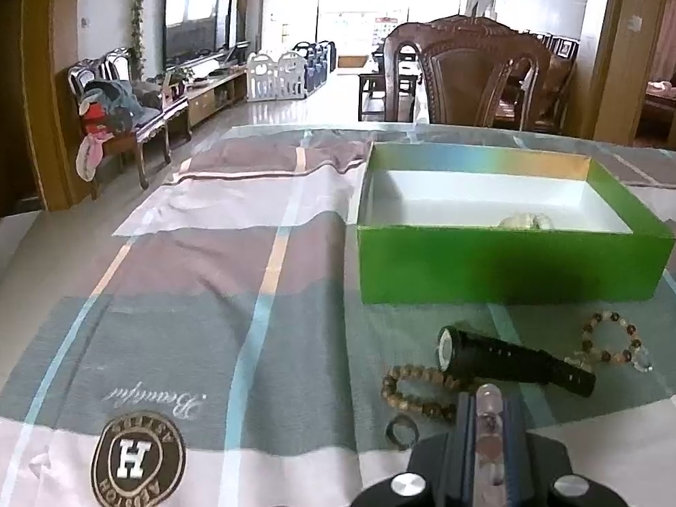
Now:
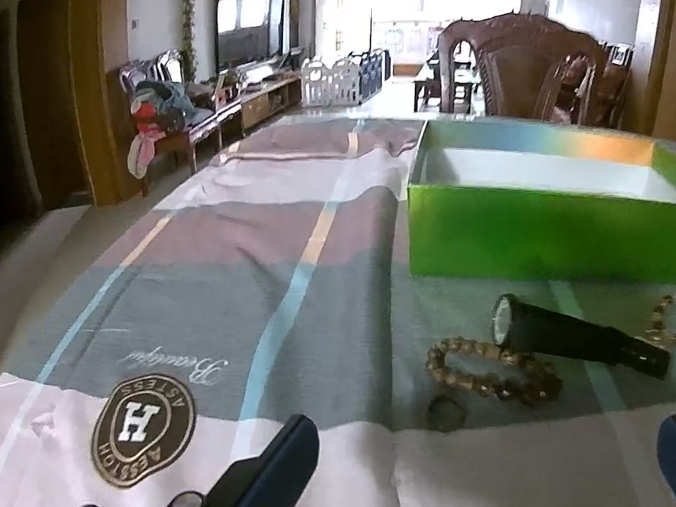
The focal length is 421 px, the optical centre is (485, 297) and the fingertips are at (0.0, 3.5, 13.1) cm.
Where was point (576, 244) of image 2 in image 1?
[512, 271]
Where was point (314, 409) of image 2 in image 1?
[289, 437]
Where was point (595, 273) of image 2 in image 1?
[530, 295]
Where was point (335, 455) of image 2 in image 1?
[311, 477]
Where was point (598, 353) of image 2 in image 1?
[531, 375]
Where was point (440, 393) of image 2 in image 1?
[396, 415]
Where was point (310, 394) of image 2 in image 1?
[283, 423]
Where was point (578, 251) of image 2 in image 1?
[514, 277]
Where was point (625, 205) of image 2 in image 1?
[557, 236]
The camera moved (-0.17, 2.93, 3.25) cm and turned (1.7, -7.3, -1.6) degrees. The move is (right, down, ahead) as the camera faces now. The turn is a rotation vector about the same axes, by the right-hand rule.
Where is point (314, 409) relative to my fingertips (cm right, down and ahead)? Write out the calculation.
Match in image 1: (289, 437)
Lens distortion: too large to triangulate
Depth by eye ≈ 20.2 cm
Right of the camera ≈ -9.0 cm
Down from the camera ≈ 5.9 cm
From the fingertips = (right, down, depth) - fingertips = (-9.0, 5.9, 20.2) - (0.0, 3.5, 13.1) = (-9.0, 2.4, 7.1) cm
Between the fingers? no
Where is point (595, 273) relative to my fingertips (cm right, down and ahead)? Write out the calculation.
Match in image 1: (530, 295)
Lens distortion: small
Corrected for the turn = (530, 295) rotated by (-1.7, 7.3, 1.6) degrees = (585, 310)
Disparity in y = 310 - 273 = 37 px
Pixels from centre = 310 - 297 = 13 px
Depth = (focal length · move down - pixels from centre · move ahead) / disparity = (421 · 2.93 - 13 · 3.25) / 37 = (1233.53 - 42.25) / 37 = 1191.28 / 37 = 32.2 cm
Right of the camera ≈ 8.6 cm
Down from the camera ≈ -1.9 cm
From the fingertips = (right, down, depth) - fingertips = (8.6, -1.9, 32.2) - (0.0, 3.5, 13.1) = (8.6, -5.4, 19.1) cm
Between the fingers? no
